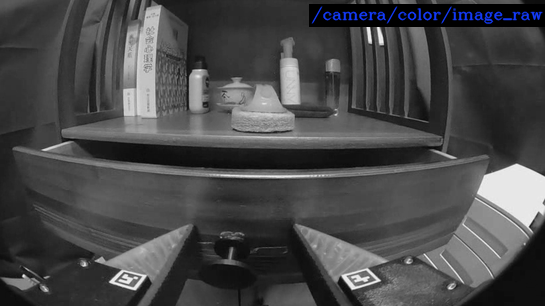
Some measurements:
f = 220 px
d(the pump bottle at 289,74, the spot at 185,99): 0.250 meters
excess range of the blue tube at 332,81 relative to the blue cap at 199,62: 0.059 meters
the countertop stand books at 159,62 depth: 0.312 meters
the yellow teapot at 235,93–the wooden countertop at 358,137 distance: 0.272 meters
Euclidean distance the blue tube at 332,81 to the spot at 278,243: 0.408 meters
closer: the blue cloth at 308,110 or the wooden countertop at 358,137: the wooden countertop
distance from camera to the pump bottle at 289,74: 0.440 meters
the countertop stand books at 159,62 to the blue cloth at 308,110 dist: 0.289 meters
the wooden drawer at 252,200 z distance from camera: 0.139 meters
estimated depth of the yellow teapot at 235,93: 0.406 meters
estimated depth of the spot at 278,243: 0.151 meters
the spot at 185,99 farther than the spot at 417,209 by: 0.316 meters
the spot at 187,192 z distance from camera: 0.135 meters
